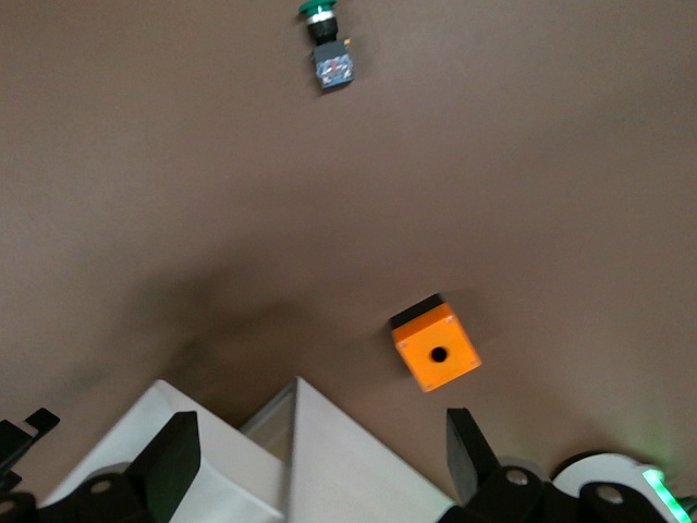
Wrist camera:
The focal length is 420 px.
Estimate how far from the lens the cabinet at (x=349, y=470) is. (Unit: centimetres) Tell me briefly.
It's roughly 46.6 cm from the lens.
In this picture, how far from the camera is the point at (x=229, y=46) (centimetres)? Tell me briefly.
Approximately 42.7 cm.
Given 20 cm, is the point at (x=247, y=222) nearer the camera than that? True or false?
false
i need the depth for the point at (x=600, y=503)
(Unit: centimetres) Tell me briefly.
Its depth is about 9.2 cm.
is the box at (x=436, y=351) closer than 80 cm to the camera
True or false?
true
